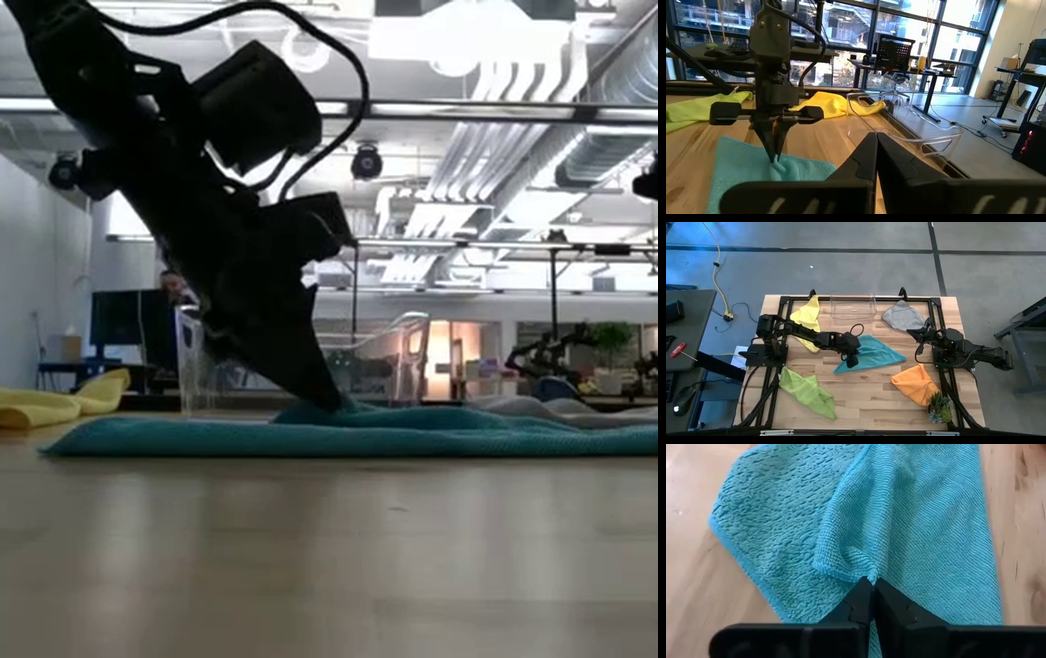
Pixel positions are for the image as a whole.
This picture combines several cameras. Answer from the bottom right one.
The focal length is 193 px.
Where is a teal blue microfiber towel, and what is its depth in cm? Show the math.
Location: (915, 521)
Endpoints: (716, 534), (990, 534)
Size in pixels = 990 - 716 = 274 px
Actual size ≈ 18.7 cm
Depth = focal length · actual size / size in pixels = 193 · 18.7 / 274 = 13.2 cm
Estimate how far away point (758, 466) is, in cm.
13.0
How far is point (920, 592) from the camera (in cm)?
12.6
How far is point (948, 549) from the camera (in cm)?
13.6
